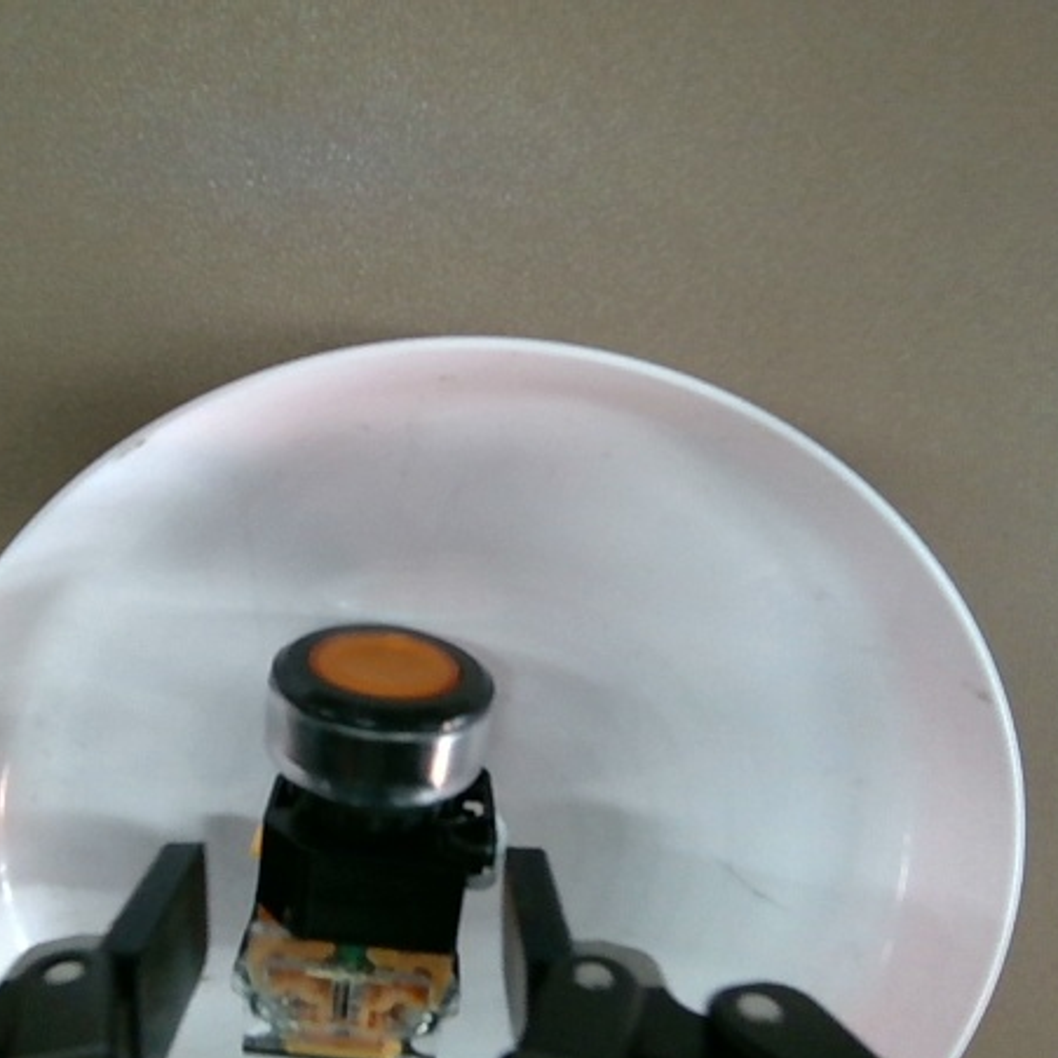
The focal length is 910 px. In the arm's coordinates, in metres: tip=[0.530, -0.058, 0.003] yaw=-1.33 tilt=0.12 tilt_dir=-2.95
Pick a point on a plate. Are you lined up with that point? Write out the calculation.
Plate: pixel (754, 749)
Spot straight below the gripper: (358, 897)
Offset right in the picture: about 0.071 m
Offset up in the picture: about 0.026 m
Picture right, in the arm's axes = (cos(yaw), sin(yaw)) = (cos(-1.33), sin(-1.33)) = (0.238, -0.971)
Picture up, in the arm's axes = (-sin(yaw), cos(yaw)) = (0.971, 0.238)
Move = offset right * picture right + offset up * picture up = 0.071 * (0.238, -0.971) + 0.026 * (0.971, 0.238) = (0.042, -0.063) m
Goal = tip + move = (0.530, -0.058) + (0.042, -0.063) = (0.572, -0.121) m
Distance to move = sqrt(0.042^2 + (-0.063)^2) = 0.076 m
Lined up (within 0.02 m)? 0.076 >= 0.02, so no
